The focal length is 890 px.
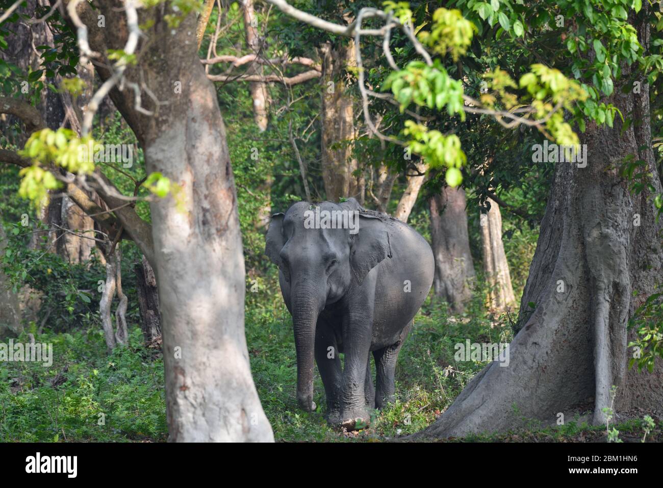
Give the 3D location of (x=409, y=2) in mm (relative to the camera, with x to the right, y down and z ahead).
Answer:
(976, -3034, 11117)

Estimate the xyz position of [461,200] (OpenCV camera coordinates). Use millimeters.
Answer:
(3342, -1116, 22812)

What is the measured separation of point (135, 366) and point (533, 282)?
5.92 meters

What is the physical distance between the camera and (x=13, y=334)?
56.6ft

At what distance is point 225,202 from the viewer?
7.08 metres

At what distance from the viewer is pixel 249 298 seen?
20609 millimetres

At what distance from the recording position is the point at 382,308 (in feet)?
39.8

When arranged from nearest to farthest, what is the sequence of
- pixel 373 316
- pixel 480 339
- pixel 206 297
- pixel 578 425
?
pixel 206 297
pixel 578 425
pixel 373 316
pixel 480 339

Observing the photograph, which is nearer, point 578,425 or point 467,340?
point 578,425

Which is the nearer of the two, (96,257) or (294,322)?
(294,322)

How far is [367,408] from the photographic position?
11.5 meters

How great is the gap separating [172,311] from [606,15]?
5087 millimetres

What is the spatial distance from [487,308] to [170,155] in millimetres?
11730

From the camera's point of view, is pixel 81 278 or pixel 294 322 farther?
pixel 81 278

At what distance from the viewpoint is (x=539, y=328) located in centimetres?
990

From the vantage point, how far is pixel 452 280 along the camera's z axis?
2238 cm

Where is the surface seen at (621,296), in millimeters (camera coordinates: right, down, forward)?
(3161, 566, 9641)

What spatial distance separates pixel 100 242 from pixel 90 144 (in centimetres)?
970

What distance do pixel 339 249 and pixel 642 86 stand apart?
4003 millimetres

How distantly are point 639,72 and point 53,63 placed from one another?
468 inches

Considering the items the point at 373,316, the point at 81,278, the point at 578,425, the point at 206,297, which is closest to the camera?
the point at 206,297

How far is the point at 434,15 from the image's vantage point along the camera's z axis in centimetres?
656

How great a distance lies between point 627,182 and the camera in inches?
385
